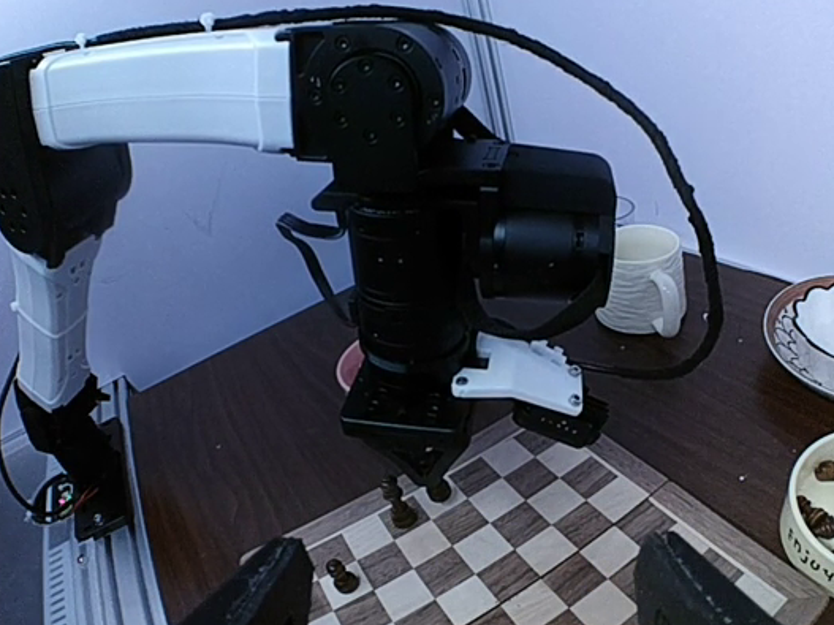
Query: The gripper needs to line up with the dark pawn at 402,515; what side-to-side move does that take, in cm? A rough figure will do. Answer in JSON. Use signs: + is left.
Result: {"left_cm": 5}
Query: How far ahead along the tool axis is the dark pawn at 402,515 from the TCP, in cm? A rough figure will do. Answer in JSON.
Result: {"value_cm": 19}
